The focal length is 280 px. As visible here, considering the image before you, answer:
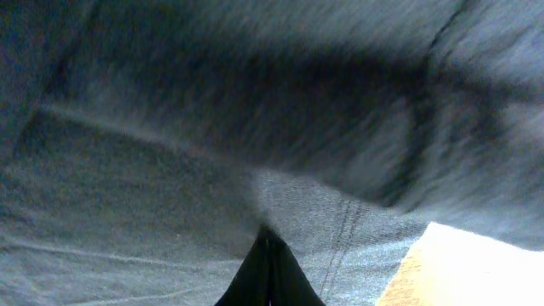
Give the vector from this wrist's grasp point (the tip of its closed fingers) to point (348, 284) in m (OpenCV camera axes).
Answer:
(0.031, 0.016, 0.011)

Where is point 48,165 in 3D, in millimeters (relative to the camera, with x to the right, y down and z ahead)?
(-69, 4, 85)

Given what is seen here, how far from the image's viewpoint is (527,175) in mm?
71

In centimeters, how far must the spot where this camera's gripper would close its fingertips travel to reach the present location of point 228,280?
3.1

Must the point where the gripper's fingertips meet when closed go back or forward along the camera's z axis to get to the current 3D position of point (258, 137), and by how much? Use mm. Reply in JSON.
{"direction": "back", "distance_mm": 22}

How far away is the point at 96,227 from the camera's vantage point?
0.328 ft

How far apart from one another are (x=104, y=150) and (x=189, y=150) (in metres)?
0.026

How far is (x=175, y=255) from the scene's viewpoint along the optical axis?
0.105 m

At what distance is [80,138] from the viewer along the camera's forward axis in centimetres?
7.8

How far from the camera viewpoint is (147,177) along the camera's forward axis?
84mm

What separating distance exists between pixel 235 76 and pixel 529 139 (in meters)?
0.072

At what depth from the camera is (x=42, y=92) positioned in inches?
2.78

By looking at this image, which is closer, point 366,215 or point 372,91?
point 372,91

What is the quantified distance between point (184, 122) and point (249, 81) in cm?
2.1

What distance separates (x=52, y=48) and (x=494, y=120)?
10.6 centimetres

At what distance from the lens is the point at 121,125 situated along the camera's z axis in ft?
0.244

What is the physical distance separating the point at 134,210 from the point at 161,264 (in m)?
0.031

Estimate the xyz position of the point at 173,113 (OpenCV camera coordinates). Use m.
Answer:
(-0.025, -0.010, 0.071)

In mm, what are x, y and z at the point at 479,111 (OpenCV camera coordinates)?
(50, -10, 65)

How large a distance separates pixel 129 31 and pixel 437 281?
0.414 feet

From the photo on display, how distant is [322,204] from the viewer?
0.274 ft

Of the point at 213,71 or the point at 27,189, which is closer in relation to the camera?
the point at 213,71

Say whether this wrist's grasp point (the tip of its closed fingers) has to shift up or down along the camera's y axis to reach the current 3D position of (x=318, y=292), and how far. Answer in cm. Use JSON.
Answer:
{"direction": "down", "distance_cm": 2.2}

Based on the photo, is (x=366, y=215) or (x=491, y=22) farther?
(x=366, y=215)

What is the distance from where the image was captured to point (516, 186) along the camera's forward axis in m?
0.073
